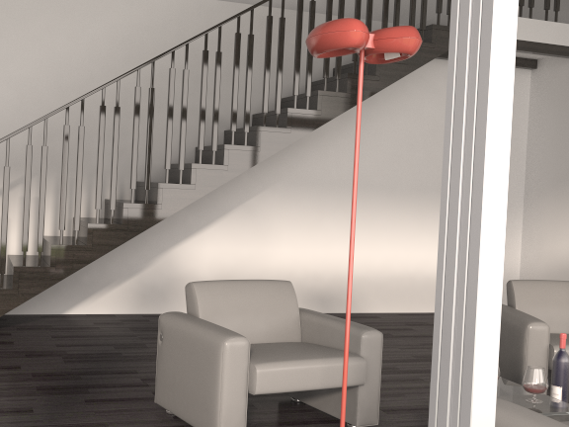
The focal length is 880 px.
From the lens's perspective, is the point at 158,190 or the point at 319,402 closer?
the point at 319,402

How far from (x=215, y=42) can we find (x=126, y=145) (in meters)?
1.31

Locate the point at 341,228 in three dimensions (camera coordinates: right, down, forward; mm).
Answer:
(578, 155, 8894)

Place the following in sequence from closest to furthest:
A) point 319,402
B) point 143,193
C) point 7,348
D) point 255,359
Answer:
point 255,359 < point 319,402 < point 7,348 < point 143,193

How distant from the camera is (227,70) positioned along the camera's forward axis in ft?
27.6

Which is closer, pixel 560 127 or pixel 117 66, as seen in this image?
pixel 117 66

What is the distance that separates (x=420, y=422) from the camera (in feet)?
15.8

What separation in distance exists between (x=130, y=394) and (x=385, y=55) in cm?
300

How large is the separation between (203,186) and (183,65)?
1.49 metres

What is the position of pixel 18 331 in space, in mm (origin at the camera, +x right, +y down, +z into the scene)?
(-2115, 938, 7020)

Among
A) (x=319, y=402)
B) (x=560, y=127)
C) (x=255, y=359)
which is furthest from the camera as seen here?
(x=560, y=127)

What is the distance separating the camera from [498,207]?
5.39 feet

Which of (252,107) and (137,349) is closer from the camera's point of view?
(137,349)

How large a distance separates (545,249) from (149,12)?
15.5 feet

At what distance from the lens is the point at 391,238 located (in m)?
9.09

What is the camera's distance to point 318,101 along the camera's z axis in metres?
7.67

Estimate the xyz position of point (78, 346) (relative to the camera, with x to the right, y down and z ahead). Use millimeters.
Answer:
(-1524, 983, 6530)

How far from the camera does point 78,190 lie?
23.0 ft

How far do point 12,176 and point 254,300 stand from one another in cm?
372

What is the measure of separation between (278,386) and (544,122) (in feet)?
20.0

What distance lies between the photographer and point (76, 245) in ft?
23.0

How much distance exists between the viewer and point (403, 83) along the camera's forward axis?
9059 millimetres

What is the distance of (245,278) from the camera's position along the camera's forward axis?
28.1 feet
